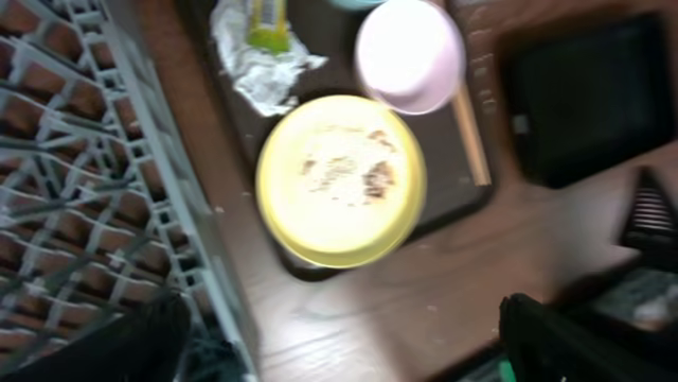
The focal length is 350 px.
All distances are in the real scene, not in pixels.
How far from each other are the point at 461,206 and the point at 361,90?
0.191 metres

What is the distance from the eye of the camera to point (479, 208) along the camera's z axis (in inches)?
17.51

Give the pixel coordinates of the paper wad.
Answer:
[260,73]

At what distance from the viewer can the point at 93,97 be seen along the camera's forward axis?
31.3 cm

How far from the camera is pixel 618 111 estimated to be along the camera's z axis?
0.502 m

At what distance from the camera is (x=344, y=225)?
387mm

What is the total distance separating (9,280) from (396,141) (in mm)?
396

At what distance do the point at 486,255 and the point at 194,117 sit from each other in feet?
1.277

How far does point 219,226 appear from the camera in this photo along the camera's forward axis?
357 millimetres

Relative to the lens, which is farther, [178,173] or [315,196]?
[315,196]

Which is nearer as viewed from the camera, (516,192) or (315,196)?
(315,196)

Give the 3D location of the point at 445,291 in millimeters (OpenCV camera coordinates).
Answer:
(132, 127, 437)

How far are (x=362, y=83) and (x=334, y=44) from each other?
0.189 feet

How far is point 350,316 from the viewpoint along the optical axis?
0.403m

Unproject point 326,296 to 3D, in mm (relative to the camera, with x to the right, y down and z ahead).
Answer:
(-17, 120, 394)

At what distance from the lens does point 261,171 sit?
1.146 ft

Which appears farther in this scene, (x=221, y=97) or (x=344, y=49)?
(x=344, y=49)

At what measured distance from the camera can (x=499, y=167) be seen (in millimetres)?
450
